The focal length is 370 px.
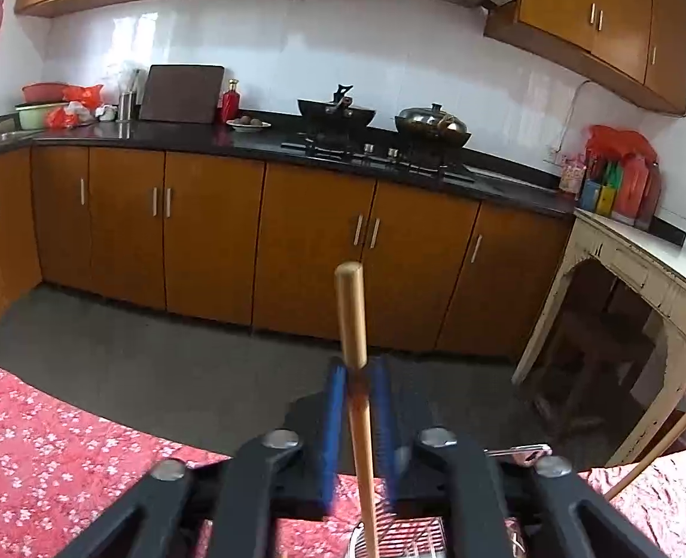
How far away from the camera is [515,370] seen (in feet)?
4.747

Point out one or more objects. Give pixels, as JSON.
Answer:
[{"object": "counter", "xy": [32, 453]}]

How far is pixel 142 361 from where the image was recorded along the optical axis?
1192mm

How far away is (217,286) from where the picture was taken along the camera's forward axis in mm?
1367

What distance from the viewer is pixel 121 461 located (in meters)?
0.270

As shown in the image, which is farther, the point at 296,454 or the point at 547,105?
the point at 547,105

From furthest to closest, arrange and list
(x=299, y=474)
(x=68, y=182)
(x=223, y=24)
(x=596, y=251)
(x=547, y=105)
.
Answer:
(x=547, y=105) > (x=223, y=24) > (x=68, y=182) > (x=596, y=251) > (x=299, y=474)

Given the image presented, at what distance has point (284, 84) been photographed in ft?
5.042

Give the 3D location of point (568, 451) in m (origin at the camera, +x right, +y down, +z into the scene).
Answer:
(0.813, 0.637, 1.055)

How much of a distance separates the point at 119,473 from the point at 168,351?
111.8 cm

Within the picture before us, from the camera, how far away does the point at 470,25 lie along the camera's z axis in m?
1.380

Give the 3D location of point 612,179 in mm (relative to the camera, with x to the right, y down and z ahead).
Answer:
(1367, -504, 1467)

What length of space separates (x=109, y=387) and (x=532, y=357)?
5.323 feet

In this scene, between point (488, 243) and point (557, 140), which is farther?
point (557, 140)

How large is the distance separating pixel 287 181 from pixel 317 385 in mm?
716

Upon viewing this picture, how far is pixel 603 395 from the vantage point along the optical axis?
1160 millimetres

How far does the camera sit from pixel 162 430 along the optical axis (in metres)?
0.952

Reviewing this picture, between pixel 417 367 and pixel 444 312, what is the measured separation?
25.6 centimetres
